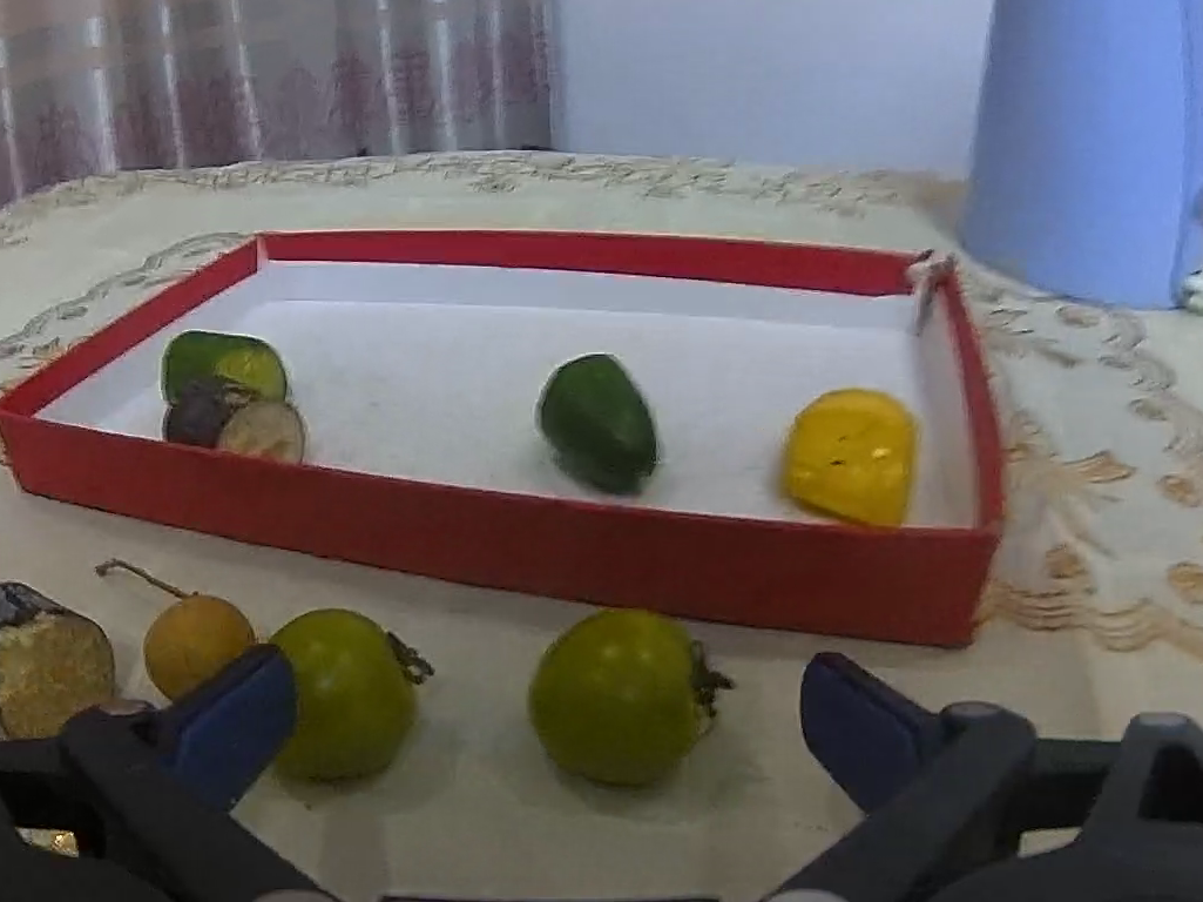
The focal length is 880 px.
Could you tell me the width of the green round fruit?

3.4 cm.

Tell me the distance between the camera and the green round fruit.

15.7 cm.

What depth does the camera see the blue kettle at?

34.9 cm.

